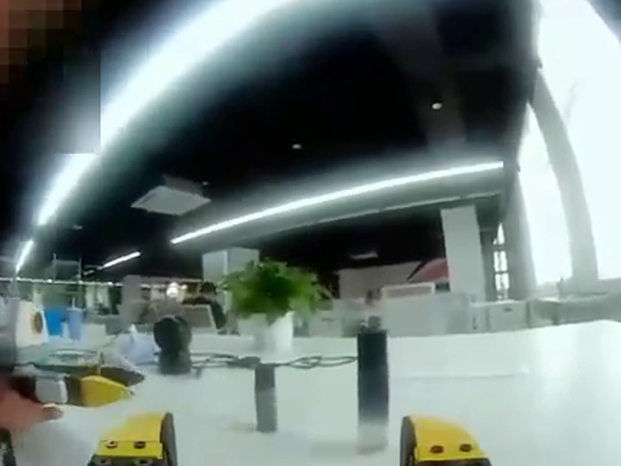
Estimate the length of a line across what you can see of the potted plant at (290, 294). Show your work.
Real size ≈ 28.9 cm
Edges: (242, 320), (317, 280)
Apparent size = √((317 − 242)² + (320 − 280)²) = 85 px
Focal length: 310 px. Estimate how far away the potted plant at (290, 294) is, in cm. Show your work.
Depth = focal length × real size / apparent size = 310 × 28.9 / 85 = 105.4 cm
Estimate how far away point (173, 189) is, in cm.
353.4
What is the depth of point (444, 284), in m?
4.652
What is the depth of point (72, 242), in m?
4.610
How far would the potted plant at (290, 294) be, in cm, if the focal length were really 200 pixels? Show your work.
Depth = focal length × real size / apparent size = 200 × 28.9 / 85 = 68.0 cm
